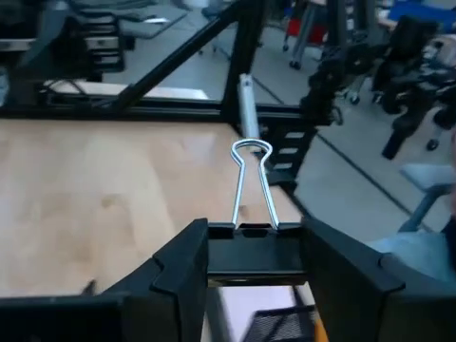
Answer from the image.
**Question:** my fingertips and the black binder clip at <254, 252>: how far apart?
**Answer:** 0.012 m

